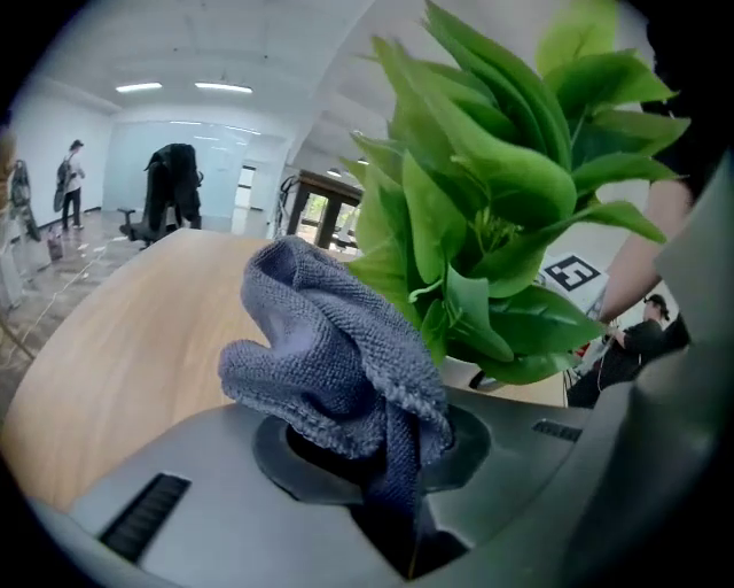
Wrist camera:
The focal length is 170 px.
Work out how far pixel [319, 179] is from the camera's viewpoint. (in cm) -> 59.4 cm
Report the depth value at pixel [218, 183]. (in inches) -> 116.0 in
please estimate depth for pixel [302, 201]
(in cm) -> 62.3 cm
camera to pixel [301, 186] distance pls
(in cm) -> 58.4 cm
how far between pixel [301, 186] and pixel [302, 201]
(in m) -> 0.059 m
